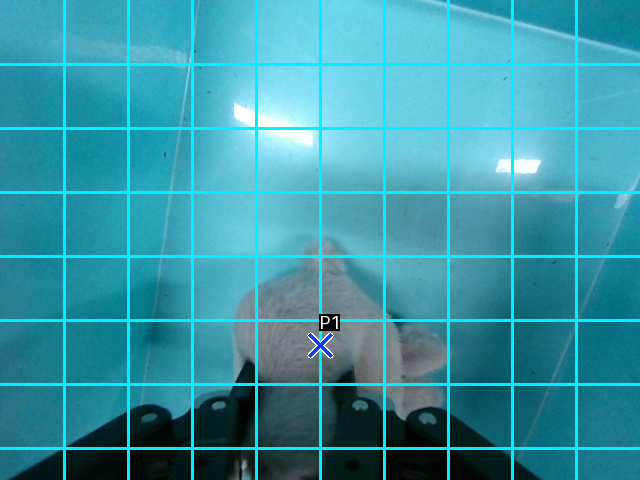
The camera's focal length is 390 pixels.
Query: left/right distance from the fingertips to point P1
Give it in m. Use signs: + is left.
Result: -0.009
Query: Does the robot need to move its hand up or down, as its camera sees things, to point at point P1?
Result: up
